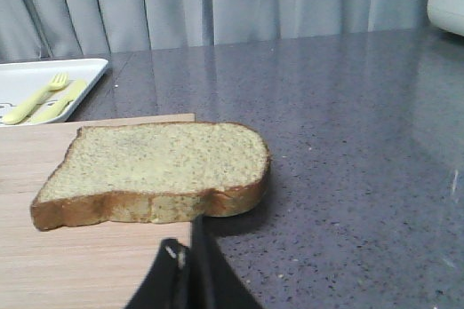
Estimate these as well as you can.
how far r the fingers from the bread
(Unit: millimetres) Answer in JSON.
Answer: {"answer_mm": 157}
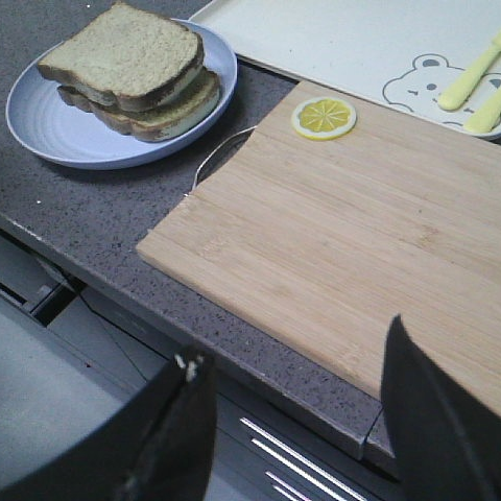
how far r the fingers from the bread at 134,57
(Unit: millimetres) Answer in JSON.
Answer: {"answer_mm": 438}
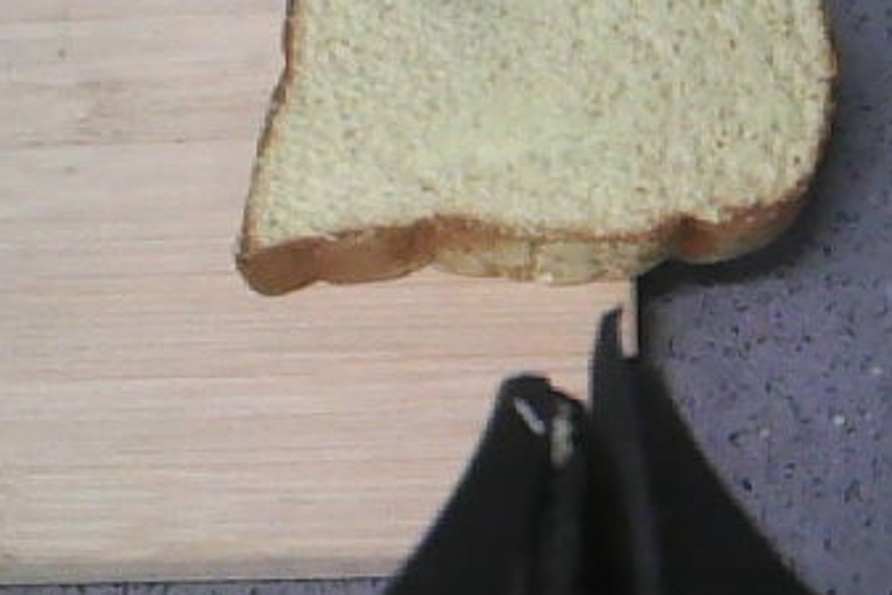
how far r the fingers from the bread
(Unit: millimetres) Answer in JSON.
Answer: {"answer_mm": 209}
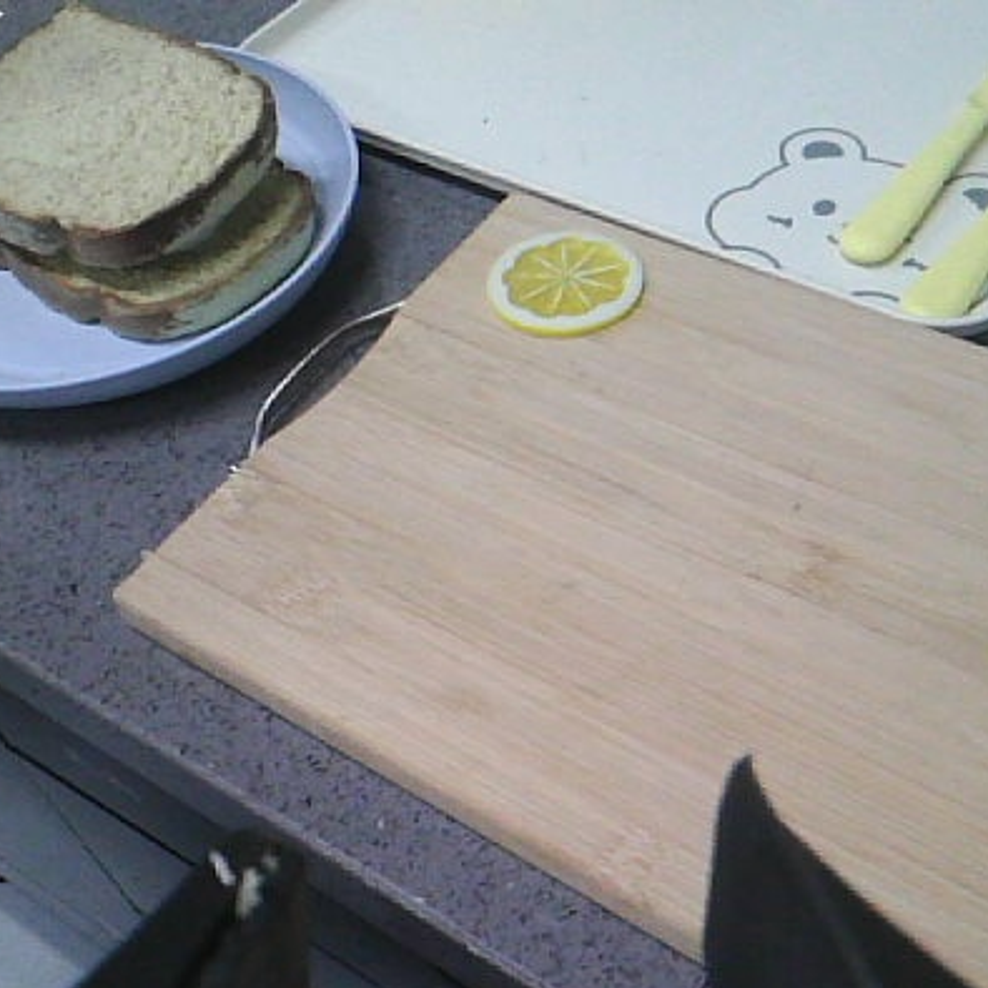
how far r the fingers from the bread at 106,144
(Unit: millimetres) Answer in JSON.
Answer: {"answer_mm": 435}
